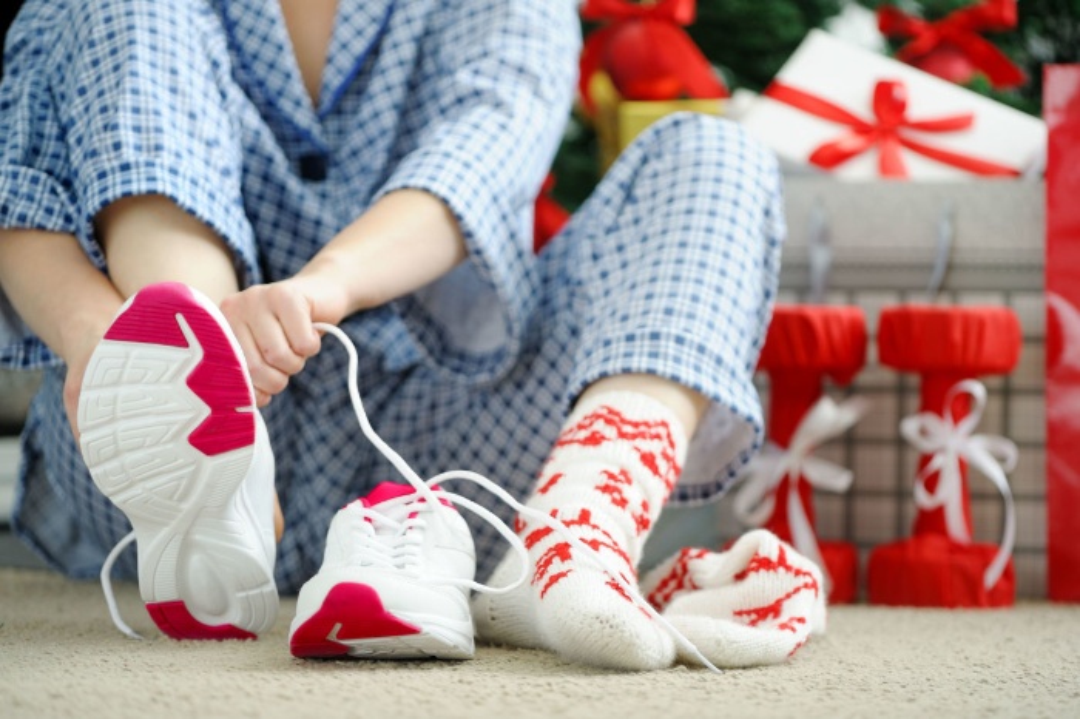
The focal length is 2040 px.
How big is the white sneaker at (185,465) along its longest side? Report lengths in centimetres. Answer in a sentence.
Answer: The real-world length of the white sneaker at (185,465) comes to approximately 24.6 centimetres.
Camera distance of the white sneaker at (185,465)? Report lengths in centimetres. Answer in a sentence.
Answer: The range from the camera to the white sneaker at (185,465) is 140.4 centimetres.
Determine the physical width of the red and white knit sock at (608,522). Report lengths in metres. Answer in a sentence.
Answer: The red and white knit sock at (608,522) is approximately 0.091 metres in width.
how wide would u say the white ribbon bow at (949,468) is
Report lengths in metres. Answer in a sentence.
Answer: Edge to edge, the white ribbon bow at (949,468) spans 0.100 metres.
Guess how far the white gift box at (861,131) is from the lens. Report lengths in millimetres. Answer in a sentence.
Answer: The white gift box at (861,131) is at a depth of 2124 millimetres.
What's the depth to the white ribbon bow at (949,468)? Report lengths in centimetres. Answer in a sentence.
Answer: Along the camera's viewing axis, the white ribbon bow at (949,468) is 190.8 centimetres out.
